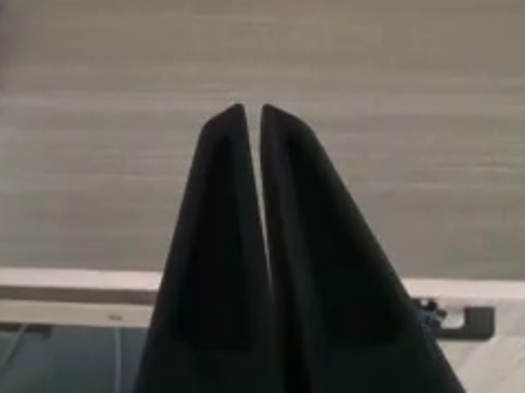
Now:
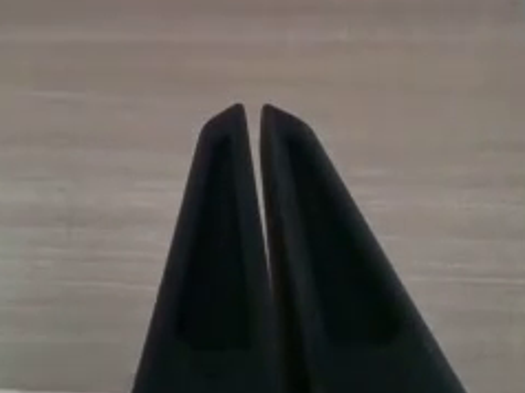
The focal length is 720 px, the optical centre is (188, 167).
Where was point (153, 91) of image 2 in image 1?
[311, 14]
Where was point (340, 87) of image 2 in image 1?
[487, 9]
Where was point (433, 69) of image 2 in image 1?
out of view
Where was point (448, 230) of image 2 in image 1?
out of view
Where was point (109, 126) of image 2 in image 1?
[274, 45]
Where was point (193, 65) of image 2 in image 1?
out of view
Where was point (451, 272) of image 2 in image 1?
out of view
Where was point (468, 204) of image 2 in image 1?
out of view
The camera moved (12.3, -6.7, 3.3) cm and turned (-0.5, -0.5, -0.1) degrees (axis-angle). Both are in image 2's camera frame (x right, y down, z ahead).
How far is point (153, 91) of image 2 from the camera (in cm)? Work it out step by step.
In image 1: (311, 14)
Lens distortion: small
Without the rotation = (311, 14) rotated by (0.5, 0.5, 0.1) degrees = (318, 7)
Shift in x = 318 − 153 = 165 px
Pixels from centre = 318 − 188 = 130 px
Depth = (focal length × move right − pixels from centre × move ahead) ÷ shift = (720 × 12.3 − 130 × 3.3) ÷ 165 = (8856 − 429) ÷ 165 = 8427 ÷ 165 = 51.1 cm
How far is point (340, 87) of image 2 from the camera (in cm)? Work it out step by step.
In image 1: (487, 9)
Lens distortion: small
Without the rotation = (487, 9) rotated by (0.5, 0.5, 0.1) degrees = (495, 2)
Shift in x = 495 − 340 = 155 px
Pixels from centre = 495 − 188 = 307 px
Depth = (focal length × move right − pixels from centre × move ahead) ÷ shift = (720 × 12.3 − 307 × 3.3) ÷ 155 = (8856 − 1013.1) ÷ 155 = 7842.9 ÷ 155 = 50.6 cm
